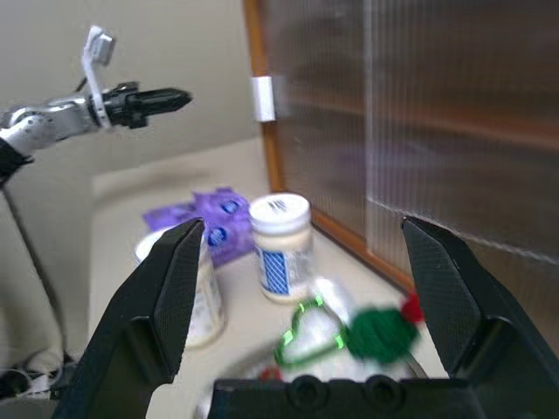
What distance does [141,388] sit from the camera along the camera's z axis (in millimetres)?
71

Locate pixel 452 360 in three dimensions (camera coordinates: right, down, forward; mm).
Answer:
(39, 34, 76)

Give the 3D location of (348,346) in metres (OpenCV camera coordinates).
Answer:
(0.047, 0.091, 0.225)

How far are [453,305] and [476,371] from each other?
0.045 ft

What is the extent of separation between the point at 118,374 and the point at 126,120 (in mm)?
477

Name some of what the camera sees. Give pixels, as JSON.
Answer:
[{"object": "toy", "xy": [349, 336]}]

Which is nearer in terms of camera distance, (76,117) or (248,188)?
(76,117)

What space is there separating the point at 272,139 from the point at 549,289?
1.159 ft

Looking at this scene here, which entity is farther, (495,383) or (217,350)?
(217,350)

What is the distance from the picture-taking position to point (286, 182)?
0.49 meters

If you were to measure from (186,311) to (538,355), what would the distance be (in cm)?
7.6

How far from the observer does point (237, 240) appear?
39.1 cm

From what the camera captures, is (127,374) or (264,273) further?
(264,273)

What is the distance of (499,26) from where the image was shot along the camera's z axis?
188 millimetres

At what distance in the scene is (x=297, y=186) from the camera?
46.2cm

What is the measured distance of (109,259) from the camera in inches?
16.92

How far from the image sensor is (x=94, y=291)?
37.5 centimetres

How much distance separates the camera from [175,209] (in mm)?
397
